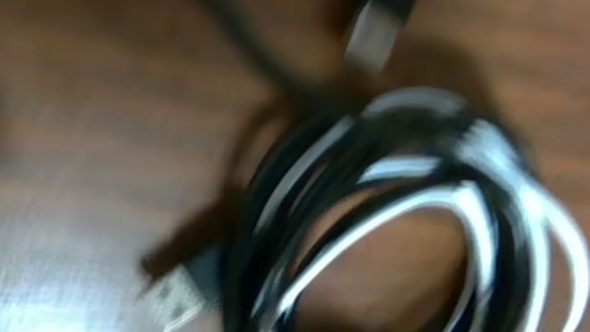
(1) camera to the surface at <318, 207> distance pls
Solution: about 141 mm
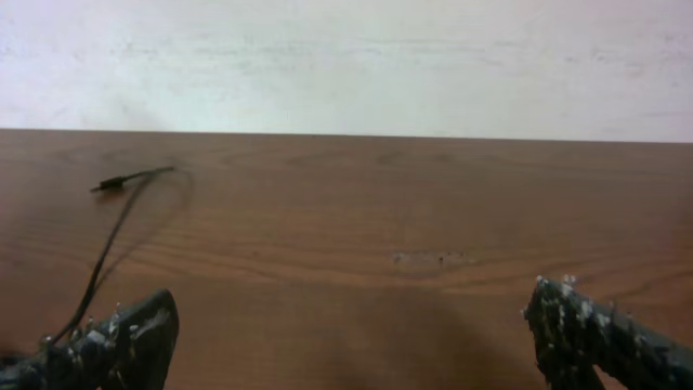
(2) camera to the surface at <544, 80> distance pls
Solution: about 529 mm
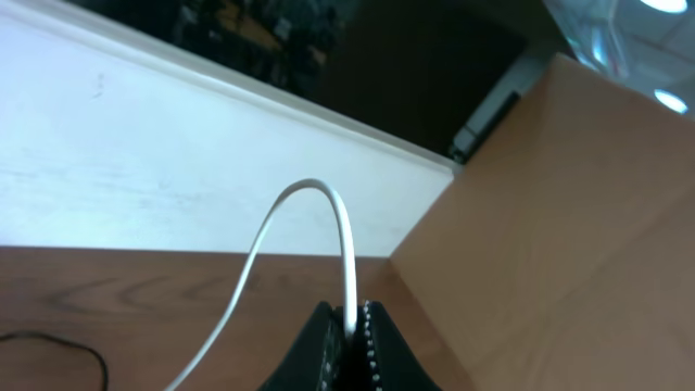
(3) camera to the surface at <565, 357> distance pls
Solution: about 807 mm
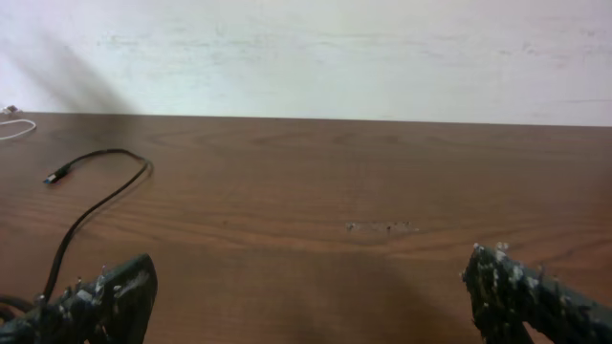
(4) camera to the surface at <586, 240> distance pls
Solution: about 324 mm
